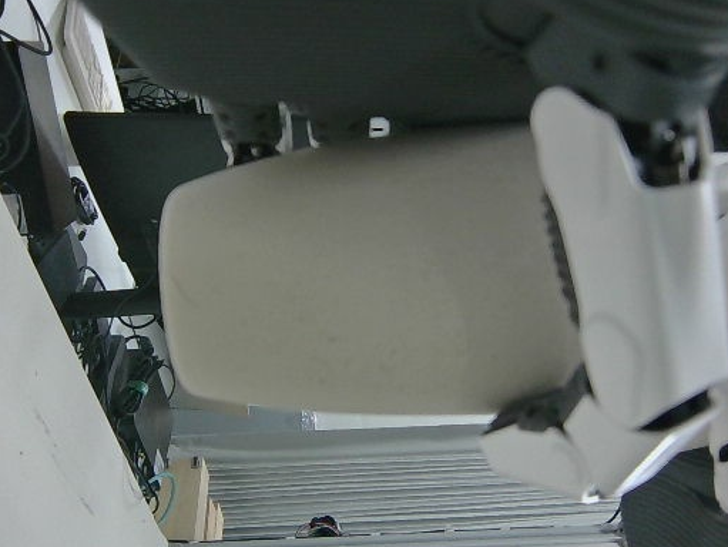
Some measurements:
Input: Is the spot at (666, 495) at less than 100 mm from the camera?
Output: No
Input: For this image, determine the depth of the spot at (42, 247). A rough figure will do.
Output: 858 mm
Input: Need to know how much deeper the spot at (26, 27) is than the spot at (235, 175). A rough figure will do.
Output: 735 mm
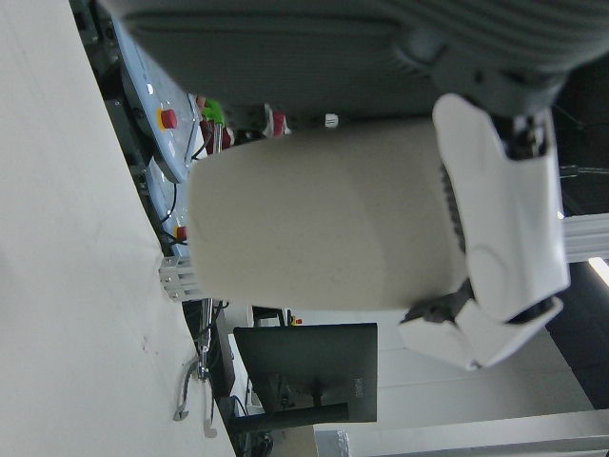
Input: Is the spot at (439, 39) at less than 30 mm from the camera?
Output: No
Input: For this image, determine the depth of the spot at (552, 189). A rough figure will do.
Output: 78 mm
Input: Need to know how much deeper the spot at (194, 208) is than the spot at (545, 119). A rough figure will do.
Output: 51 mm
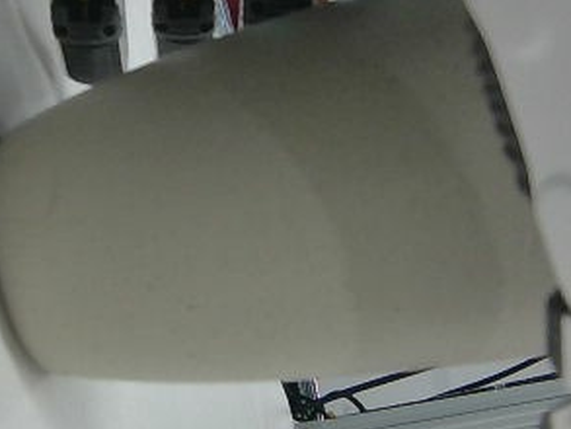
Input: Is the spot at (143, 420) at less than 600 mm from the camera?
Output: Yes
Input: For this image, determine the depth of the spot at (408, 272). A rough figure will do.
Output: 144 mm
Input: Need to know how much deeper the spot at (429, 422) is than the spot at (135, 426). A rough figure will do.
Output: 498 mm
